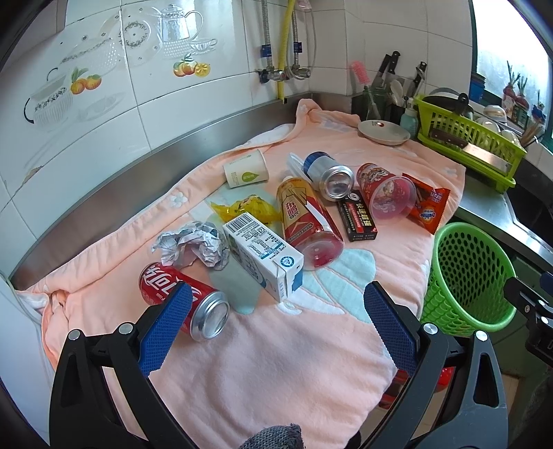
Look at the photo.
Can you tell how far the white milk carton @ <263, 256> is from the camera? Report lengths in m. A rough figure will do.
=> 0.23
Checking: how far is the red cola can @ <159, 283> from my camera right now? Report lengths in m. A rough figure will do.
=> 0.21
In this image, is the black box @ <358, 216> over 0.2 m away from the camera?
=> yes
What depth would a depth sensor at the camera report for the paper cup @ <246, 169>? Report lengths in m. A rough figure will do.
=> 0.41
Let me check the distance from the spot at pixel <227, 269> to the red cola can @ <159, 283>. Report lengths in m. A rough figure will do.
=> 0.11
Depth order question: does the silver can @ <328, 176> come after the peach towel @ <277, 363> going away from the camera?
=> yes
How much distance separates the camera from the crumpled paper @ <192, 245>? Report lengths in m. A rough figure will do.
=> 0.25
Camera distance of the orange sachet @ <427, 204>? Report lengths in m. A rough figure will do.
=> 0.31
